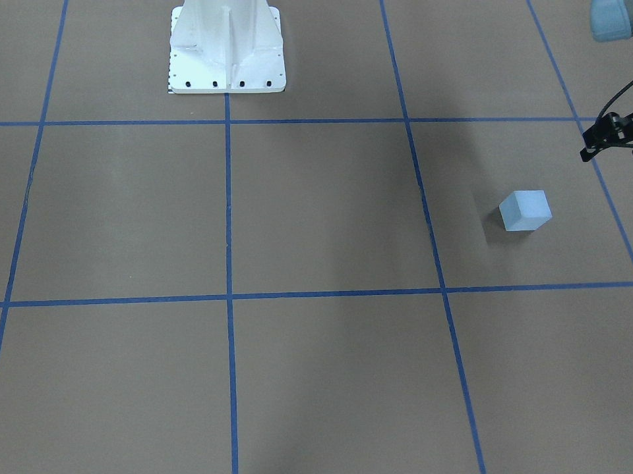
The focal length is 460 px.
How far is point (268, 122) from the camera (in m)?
1.004
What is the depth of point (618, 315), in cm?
85.2
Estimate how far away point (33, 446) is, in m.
0.719
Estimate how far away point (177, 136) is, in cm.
97.2
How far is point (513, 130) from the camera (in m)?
1.023
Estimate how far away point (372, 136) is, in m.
1.003
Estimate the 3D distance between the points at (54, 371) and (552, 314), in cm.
90.0
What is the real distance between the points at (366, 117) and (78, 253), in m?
0.673
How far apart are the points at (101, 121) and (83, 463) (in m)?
0.664
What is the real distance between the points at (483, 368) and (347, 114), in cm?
58.7
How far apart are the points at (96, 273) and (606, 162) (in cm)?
110.6
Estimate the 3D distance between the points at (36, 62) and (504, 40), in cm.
112.9
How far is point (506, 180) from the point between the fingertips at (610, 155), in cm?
20.8
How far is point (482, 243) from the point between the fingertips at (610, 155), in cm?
25.0
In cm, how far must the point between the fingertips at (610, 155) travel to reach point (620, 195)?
26.5
